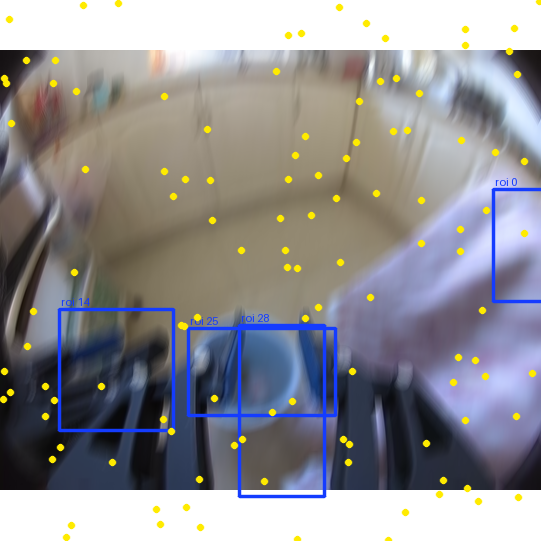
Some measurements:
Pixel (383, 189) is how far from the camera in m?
1.007
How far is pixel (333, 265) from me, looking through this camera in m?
0.915
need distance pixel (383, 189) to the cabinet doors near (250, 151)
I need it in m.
0.764
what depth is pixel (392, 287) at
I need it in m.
0.208
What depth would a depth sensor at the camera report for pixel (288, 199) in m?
1.208
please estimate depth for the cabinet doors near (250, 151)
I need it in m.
0.877
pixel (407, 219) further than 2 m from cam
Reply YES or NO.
NO
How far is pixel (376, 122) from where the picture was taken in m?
0.806
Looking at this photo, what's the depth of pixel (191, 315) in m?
0.779
